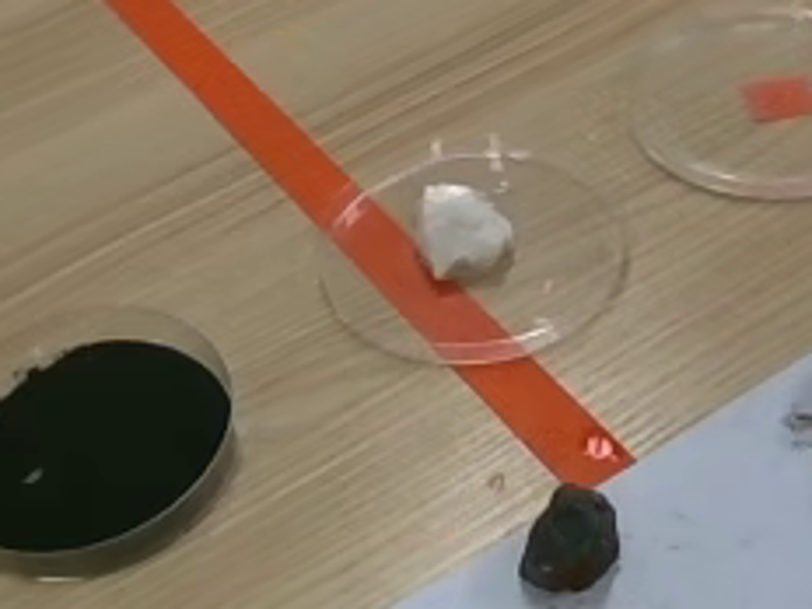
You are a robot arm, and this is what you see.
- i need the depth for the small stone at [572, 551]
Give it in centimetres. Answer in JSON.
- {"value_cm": 33}
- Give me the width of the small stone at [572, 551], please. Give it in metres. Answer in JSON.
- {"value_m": 0.02}
